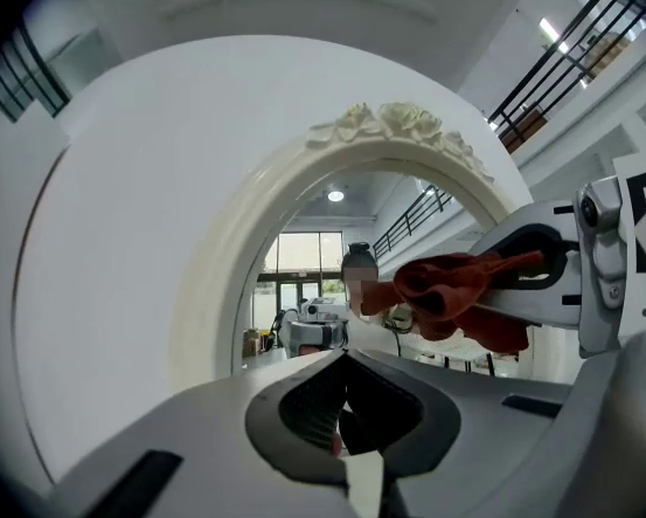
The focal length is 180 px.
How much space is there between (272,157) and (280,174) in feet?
0.093

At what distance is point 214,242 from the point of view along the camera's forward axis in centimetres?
14.4

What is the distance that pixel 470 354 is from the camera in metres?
1.289

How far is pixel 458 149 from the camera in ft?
0.654

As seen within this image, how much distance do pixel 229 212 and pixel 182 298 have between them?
0.281 ft

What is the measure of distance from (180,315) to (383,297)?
6.88 inches

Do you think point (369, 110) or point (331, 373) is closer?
point (331, 373)

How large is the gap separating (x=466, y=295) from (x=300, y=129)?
23.9 cm

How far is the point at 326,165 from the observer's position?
193mm

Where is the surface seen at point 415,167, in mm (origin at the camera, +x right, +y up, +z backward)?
(142, 146, -239)

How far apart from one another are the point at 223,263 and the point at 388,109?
270 mm

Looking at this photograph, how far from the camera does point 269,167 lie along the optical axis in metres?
0.168

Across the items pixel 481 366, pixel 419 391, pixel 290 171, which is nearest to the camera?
pixel 419 391

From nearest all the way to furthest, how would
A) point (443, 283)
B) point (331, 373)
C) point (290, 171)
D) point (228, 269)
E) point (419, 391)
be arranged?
1. point (419, 391)
2. point (331, 373)
3. point (443, 283)
4. point (228, 269)
5. point (290, 171)

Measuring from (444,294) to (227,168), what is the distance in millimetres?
231

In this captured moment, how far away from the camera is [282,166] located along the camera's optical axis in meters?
0.169

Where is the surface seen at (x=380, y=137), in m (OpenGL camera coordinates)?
(0.070, 0.158, -0.194)

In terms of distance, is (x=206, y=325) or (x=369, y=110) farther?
(x=369, y=110)

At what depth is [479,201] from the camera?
8.77 inches

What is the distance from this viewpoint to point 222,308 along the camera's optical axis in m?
0.132

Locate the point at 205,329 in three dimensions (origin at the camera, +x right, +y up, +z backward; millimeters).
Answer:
(-94, -54, -123)

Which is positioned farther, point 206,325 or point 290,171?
point 290,171

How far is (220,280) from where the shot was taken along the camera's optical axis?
0.441ft
